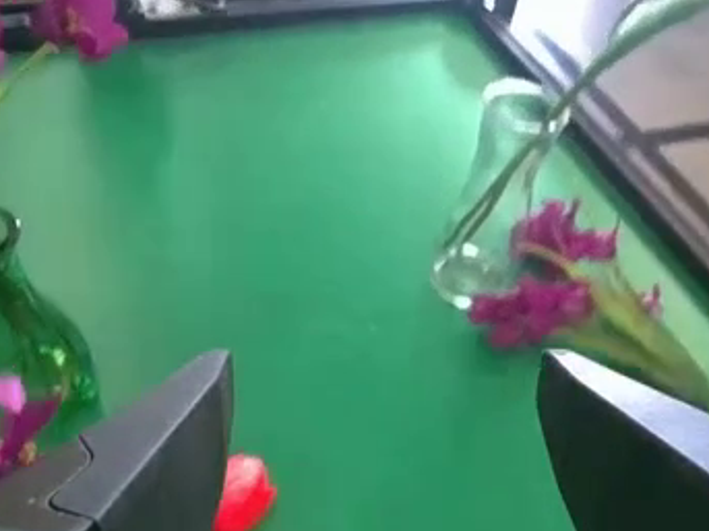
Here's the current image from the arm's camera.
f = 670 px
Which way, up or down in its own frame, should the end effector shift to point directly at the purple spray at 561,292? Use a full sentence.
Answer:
For pointing at the purple spray at 561,292, the required vertical shift in the gripper's own frame is down.
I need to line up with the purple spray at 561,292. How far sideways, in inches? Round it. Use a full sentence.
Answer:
The left-right offset of the purple spray at 561,292 with respect to the end effector is 5 inches right.
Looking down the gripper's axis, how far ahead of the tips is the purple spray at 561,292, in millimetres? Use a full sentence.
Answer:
Along the gripper's pointing direction, the purple spray at 561,292 lies ahead of the fingertips by 277 millimetres.
